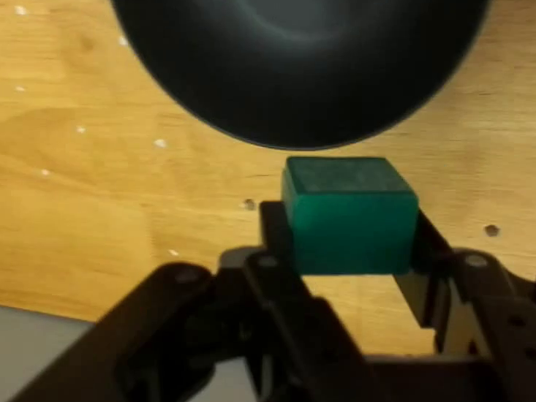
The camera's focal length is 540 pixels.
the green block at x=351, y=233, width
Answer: 0.035 m
